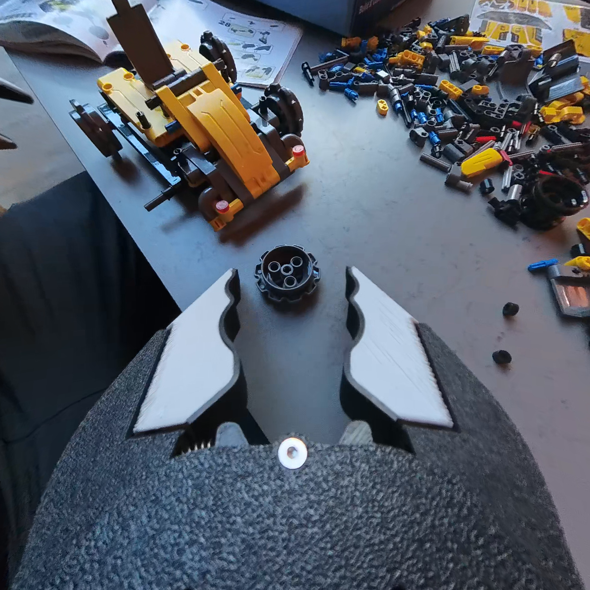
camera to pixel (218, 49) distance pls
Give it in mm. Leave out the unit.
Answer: 192
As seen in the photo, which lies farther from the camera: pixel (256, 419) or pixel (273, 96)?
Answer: pixel (273, 96)
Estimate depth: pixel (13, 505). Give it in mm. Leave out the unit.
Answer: 175
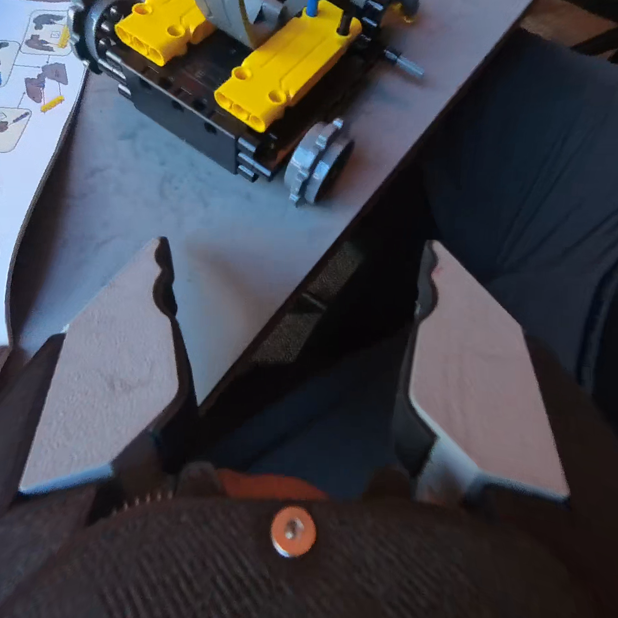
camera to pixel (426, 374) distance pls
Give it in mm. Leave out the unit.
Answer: 80
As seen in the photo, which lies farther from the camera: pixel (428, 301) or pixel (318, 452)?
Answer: pixel (318, 452)
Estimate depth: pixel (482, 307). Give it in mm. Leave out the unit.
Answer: 97
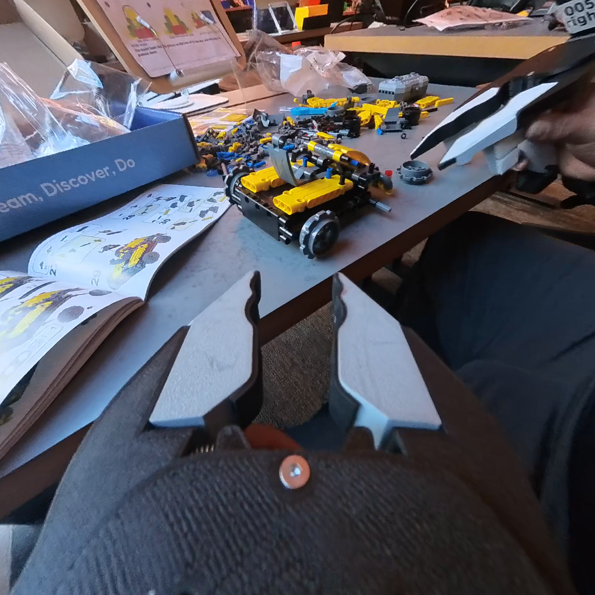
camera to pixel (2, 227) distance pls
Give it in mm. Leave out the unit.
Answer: 236
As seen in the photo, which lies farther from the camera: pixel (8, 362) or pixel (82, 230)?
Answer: pixel (82, 230)
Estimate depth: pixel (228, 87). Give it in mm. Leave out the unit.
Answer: 708
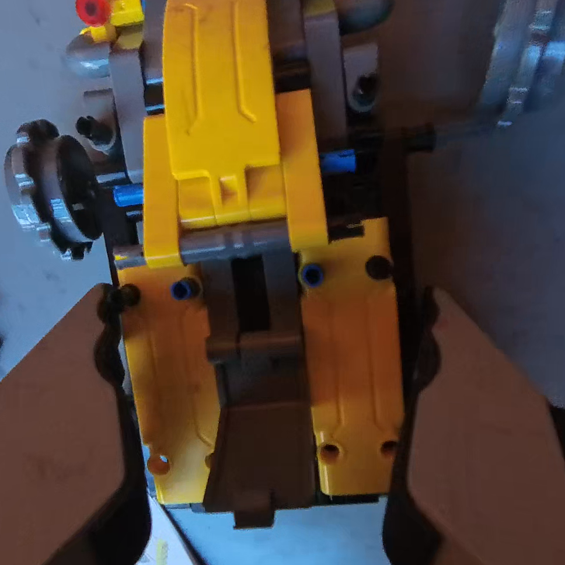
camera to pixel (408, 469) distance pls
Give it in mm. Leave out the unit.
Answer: 73
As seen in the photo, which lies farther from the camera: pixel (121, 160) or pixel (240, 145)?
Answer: pixel (121, 160)
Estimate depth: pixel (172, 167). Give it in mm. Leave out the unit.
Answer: 106
